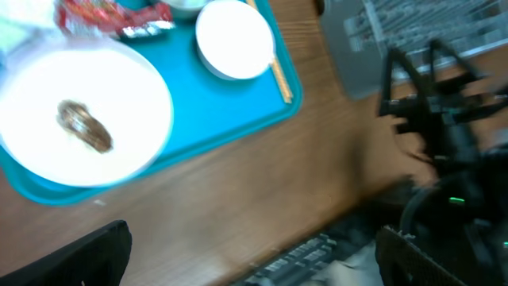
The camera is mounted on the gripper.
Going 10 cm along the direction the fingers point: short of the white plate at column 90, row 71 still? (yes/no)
yes
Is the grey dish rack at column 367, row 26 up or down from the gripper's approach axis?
up
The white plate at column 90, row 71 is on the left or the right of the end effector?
left
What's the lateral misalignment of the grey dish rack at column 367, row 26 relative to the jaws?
18.8 cm right
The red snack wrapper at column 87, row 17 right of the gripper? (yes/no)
no
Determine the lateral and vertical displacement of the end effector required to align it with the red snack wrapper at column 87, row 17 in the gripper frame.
20.3 cm left, then 7.4 cm up
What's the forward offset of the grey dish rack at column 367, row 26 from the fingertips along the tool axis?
39.8 cm
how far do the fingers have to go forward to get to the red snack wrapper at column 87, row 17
27.5 cm
